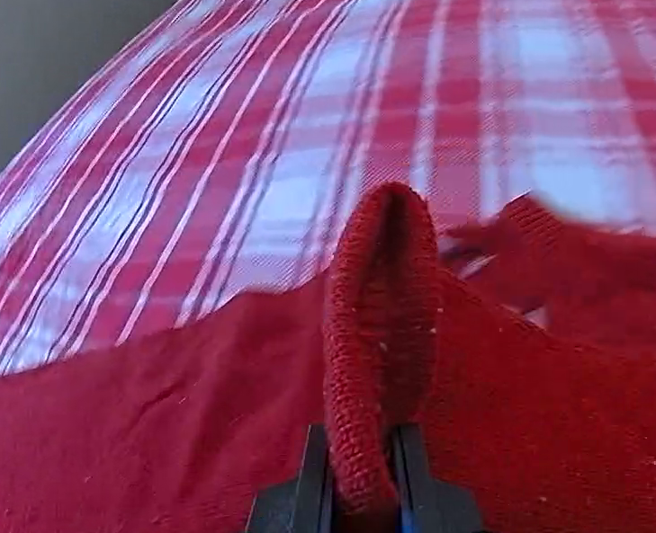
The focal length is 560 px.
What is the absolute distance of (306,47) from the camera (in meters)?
0.453

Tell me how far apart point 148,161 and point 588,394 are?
352 millimetres

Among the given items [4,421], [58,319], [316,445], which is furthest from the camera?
[58,319]

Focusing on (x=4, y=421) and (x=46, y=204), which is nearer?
(x=4, y=421)

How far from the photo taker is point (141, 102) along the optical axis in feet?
1.655

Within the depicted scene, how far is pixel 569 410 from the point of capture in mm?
139

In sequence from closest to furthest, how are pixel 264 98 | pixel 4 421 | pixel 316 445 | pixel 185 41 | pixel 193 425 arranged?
pixel 316 445 < pixel 193 425 < pixel 4 421 < pixel 264 98 < pixel 185 41

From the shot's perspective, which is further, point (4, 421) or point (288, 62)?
point (288, 62)

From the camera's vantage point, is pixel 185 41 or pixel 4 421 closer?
pixel 4 421

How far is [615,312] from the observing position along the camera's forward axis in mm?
178

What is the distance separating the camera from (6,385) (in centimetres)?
27.0

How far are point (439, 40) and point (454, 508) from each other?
0.373m

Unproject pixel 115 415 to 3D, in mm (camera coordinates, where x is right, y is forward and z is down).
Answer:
(-92, 220, 63)

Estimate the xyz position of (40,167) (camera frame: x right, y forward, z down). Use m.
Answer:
(-0.291, 0.501, -0.102)

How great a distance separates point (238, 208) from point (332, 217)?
0.065m

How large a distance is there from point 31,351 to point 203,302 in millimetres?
126

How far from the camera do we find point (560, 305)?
0.622ft

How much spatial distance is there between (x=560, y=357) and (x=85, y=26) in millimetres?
1685

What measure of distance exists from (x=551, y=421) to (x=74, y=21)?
168.6cm

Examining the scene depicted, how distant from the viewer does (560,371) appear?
15.0cm

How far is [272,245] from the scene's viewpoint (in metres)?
0.278

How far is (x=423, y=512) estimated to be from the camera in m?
0.080

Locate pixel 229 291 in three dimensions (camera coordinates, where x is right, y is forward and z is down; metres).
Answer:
(-0.047, 0.264, 0.012)
